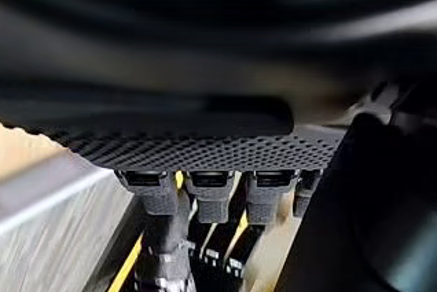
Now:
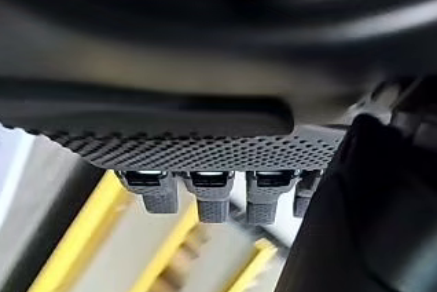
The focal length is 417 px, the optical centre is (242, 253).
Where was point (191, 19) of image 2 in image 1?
on the gripper
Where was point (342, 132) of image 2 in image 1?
on the gripper
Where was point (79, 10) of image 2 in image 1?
on the gripper
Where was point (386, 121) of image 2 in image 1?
on the gripper
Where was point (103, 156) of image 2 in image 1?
on the gripper
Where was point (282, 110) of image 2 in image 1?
on the gripper
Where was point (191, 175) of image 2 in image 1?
on the gripper
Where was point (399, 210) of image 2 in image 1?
on the gripper
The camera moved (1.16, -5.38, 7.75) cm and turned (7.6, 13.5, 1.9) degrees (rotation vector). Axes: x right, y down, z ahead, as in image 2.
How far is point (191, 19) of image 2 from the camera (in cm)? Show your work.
Match in image 1: it moves with the camera, so can't triangulate
Estimated depth ≈ 4.7 cm
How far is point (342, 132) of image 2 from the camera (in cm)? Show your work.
Match in image 1: it moves with the camera, so can't triangulate
Estimated depth ≈ 7.1 cm
